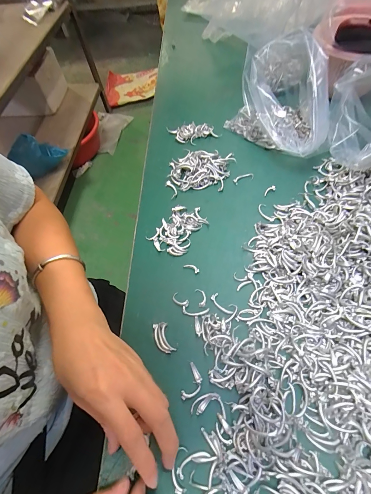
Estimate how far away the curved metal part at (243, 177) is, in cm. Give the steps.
Edges: (233, 182), (253, 174)
True span ≈ 3.3 cm
Span in pixels = √((253 - 233)² + (182 - 174)²) = 22 px
Focal length ≈ 260 px
Depth = focal length · true span / span in pixels = 260 · 3.3 / 22 = 39.0 cm
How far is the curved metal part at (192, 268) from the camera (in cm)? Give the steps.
Edges: (184, 265), (199, 272)
True span ≈ 2.0 cm
Span in pixels = √((199 - 184)² + (272 - 265)²) = 17 px
Depth = focal length · true span / span in pixels = 260 · 2.0 / 17 = 30.6 cm
